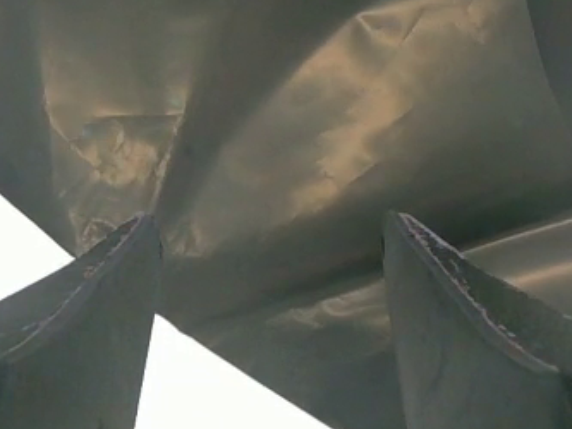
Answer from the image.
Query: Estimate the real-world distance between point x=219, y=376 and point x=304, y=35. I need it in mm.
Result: 195 millimetres
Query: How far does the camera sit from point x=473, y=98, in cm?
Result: 35.8 centimetres
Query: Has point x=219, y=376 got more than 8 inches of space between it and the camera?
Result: yes
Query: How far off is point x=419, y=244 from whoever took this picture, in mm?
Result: 121 millimetres
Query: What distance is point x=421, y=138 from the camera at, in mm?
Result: 360 millimetres
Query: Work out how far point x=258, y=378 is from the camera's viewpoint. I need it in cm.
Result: 35.7 centimetres
